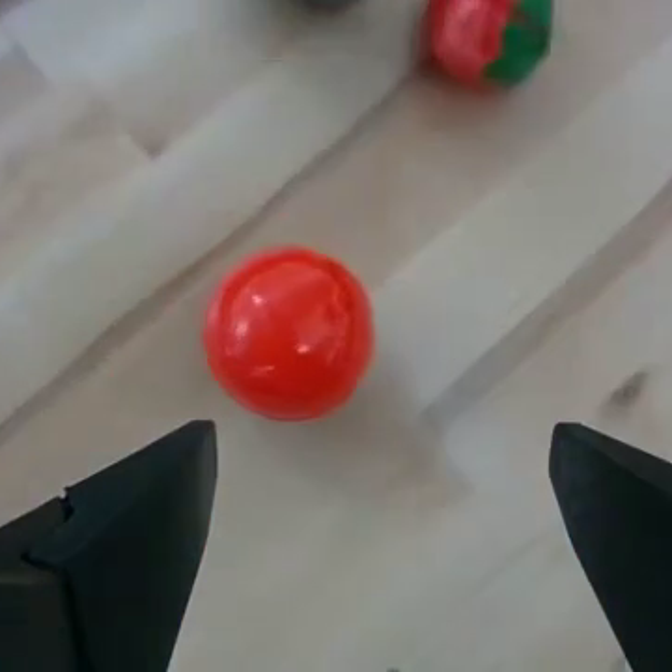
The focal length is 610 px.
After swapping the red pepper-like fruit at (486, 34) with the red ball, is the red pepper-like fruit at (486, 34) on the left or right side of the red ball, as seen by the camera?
left
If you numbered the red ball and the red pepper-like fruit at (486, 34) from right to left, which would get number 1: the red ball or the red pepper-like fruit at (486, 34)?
the red pepper-like fruit
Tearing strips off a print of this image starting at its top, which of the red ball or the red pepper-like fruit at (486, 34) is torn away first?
the red pepper-like fruit
